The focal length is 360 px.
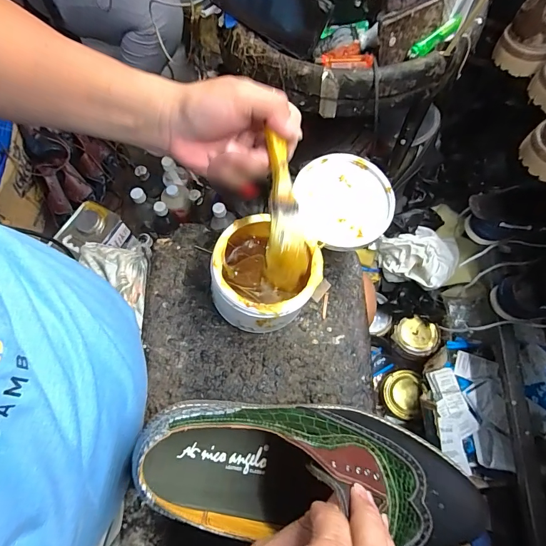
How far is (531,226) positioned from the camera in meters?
0.610

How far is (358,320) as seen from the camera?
42.7 centimetres

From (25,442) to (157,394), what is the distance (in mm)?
149

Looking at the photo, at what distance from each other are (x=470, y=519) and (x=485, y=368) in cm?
50.4

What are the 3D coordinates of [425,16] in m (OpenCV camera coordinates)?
(0.199, -0.334, 0.472)

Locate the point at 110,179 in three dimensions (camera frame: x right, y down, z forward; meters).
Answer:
(-0.472, -0.270, 1.036)

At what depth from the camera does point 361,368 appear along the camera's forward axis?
1.329 ft

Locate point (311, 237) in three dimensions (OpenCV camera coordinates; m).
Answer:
(0.038, -0.035, 0.364)

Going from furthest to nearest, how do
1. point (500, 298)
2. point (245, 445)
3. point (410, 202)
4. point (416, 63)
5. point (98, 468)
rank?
point (410, 202) → point (500, 298) → point (416, 63) → point (245, 445) → point (98, 468)

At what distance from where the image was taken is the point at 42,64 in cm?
28.6

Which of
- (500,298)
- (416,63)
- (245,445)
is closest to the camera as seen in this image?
(245,445)

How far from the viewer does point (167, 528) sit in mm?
319

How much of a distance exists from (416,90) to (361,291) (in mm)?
307

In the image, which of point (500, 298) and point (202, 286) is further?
point (500, 298)

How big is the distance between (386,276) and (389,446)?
53.0 cm

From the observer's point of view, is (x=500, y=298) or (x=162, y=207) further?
(x=162, y=207)

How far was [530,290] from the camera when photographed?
548mm

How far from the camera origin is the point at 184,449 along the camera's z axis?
0.951 feet

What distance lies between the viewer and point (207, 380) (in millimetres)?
370

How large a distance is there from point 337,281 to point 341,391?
0.130m

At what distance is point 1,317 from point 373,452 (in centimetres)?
27.8

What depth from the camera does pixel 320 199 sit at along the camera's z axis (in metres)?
0.392

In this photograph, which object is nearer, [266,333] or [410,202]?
[266,333]
